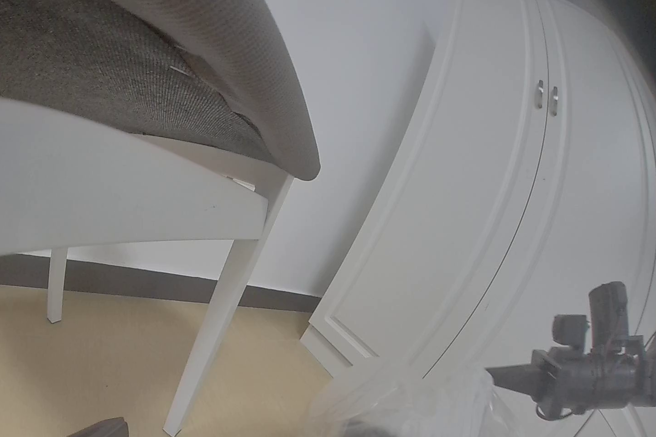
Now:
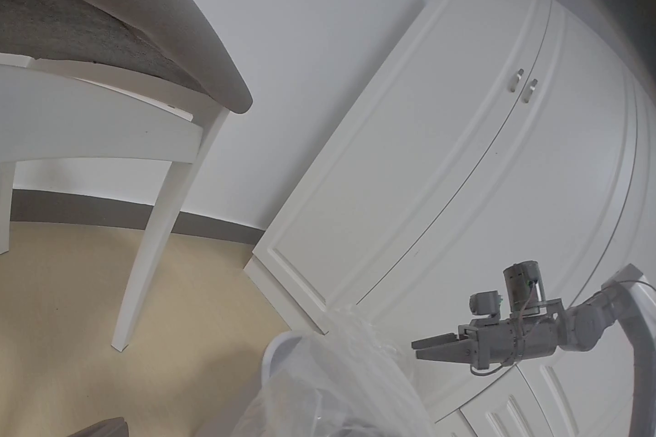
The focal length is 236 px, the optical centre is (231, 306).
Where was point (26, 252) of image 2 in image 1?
[79, 322]
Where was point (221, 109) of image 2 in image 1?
[286, 177]
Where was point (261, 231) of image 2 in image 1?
[316, 298]
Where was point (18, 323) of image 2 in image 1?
[65, 398]
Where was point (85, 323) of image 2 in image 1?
[135, 403]
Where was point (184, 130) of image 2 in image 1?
[252, 202]
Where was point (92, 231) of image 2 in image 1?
[146, 304]
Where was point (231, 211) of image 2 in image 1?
[283, 280]
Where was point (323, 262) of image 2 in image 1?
[387, 328]
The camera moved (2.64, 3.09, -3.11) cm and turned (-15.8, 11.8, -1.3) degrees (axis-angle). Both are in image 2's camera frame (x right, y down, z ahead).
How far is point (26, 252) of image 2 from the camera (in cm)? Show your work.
Match in image 1: (79, 322)
Lens distortion: too large to triangulate
Estimated depth ≈ 43.8 cm
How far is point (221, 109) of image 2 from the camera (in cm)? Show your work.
Match in image 1: (286, 177)
Lens distortion: too large to triangulate
Estimated depth ≈ 19.7 cm
